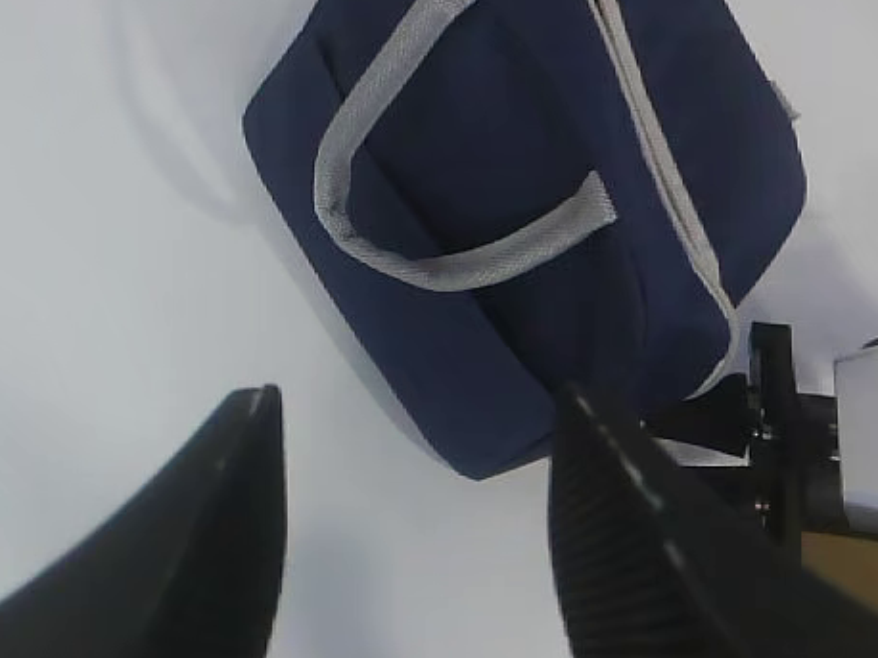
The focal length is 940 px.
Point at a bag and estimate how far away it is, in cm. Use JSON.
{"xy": [528, 164], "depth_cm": 36.7}
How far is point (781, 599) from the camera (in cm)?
7.3
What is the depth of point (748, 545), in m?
0.081
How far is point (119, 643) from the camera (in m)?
0.066
